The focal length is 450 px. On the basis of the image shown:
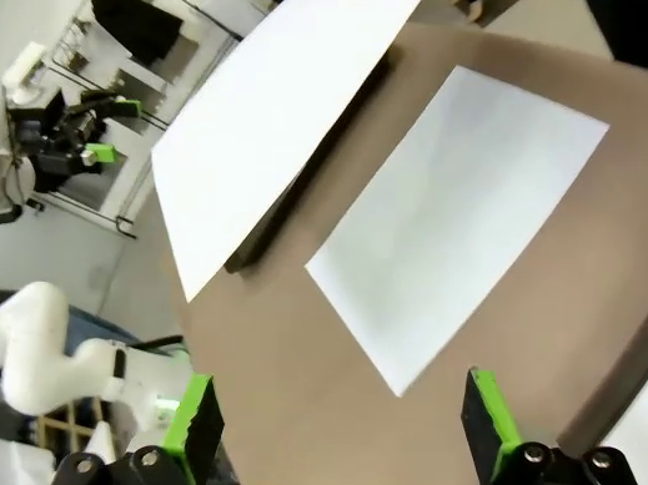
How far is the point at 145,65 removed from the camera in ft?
12.117

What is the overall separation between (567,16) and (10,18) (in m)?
4.341

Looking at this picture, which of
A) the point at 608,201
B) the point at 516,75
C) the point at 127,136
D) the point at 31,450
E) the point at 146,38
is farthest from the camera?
the point at 127,136

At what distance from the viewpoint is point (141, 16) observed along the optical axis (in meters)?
3.415

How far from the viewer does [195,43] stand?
3.985 meters

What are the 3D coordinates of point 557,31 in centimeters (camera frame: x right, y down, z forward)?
(87.5, -80.3, 142.1)

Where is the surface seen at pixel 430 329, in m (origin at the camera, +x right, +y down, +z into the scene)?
(0.092, 0.076, 0.380)

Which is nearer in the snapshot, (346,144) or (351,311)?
(351,311)

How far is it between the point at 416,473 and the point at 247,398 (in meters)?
0.260

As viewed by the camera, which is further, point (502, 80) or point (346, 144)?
point (346, 144)

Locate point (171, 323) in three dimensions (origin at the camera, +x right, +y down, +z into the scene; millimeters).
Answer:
(-1074, 568, 3029)

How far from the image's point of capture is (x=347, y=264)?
0.490 metres

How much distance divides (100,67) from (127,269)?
6.535 ft

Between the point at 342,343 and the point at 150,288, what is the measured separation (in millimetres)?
3460

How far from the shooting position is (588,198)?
0.313m

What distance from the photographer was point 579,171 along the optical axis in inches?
12.86

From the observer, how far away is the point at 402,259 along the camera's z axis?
0.434m

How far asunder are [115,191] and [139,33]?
5.736 ft

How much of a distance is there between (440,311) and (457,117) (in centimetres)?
20.9

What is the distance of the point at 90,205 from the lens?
14.546 feet

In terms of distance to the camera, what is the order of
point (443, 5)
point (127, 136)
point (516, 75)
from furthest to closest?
1. point (127, 136)
2. point (443, 5)
3. point (516, 75)

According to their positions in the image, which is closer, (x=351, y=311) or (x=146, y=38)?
(x=351, y=311)

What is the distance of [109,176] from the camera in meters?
4.387
